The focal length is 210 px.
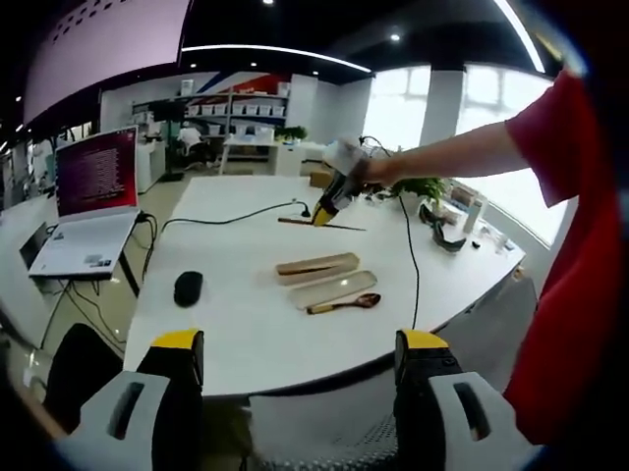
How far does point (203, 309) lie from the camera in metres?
0.376

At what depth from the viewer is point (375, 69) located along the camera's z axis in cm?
347.3

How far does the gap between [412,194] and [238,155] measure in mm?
4887

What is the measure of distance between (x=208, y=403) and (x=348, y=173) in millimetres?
473

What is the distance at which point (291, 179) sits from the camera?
127.8 cm

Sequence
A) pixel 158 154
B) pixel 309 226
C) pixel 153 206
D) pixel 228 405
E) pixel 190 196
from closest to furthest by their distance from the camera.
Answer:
pixel 228 405, pixel 309 226, pixel 190 196, pixel 153 206, pixel 158 154

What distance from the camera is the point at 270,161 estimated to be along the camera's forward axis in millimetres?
3603

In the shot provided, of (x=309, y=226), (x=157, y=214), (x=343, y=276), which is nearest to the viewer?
(x=343, y=276)

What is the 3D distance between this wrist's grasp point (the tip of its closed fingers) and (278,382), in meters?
0.245

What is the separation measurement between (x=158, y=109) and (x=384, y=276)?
4454 mm

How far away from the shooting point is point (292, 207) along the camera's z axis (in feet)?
2.890

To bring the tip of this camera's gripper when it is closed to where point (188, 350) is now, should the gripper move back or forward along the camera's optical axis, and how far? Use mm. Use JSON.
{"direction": "back", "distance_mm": 48}

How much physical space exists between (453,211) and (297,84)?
575.9 cm

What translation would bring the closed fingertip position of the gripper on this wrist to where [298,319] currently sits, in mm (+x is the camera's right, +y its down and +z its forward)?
(-18, 115, 278)

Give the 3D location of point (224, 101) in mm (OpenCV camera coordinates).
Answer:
(-2314, -3782, 4539)

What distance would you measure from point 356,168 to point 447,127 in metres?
2.995

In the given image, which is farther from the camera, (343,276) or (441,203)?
(441,203)

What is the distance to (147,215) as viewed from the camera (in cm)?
44.7

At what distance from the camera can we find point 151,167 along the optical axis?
2.992 m

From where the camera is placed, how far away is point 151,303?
1.136 feet

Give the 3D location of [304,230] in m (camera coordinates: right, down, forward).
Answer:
(-0.014, -0.027, 0.724)

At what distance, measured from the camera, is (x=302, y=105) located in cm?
510.2

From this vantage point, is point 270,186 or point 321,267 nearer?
point 321,267

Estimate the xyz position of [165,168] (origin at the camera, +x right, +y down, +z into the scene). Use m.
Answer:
(-3.064, -1.500, 3.543)

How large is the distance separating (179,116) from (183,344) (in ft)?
14.749

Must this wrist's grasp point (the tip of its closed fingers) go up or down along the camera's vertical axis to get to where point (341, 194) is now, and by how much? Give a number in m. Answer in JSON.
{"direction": "up", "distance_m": 0.135}

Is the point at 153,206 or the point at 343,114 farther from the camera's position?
the point at 343,114
